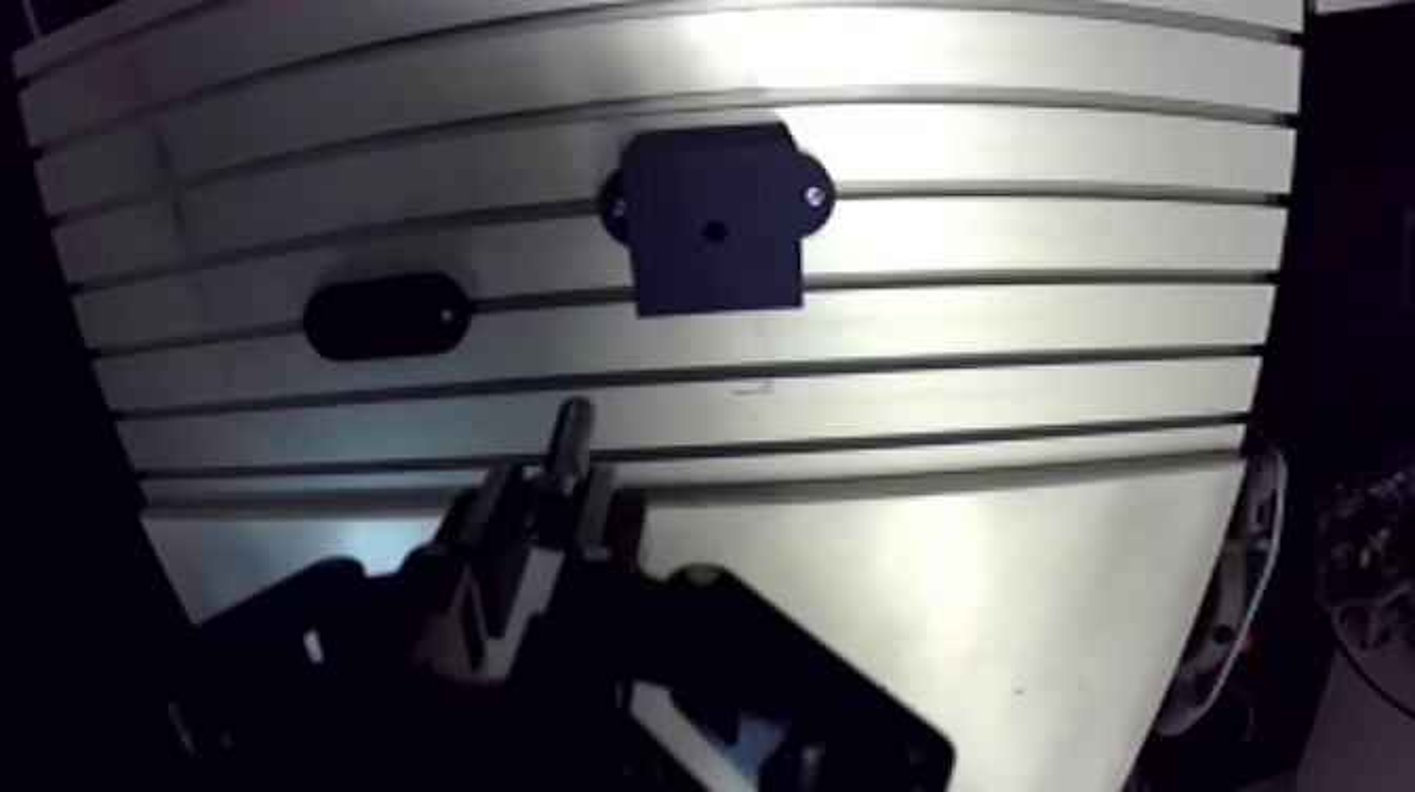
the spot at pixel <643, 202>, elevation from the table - 7.0 cm
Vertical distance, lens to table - 40.6 cm
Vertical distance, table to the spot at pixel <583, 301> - 0.0 cm
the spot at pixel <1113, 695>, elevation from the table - 1.6 cm
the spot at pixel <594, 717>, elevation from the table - 34.3 cm
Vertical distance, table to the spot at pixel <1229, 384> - 0.0 cm
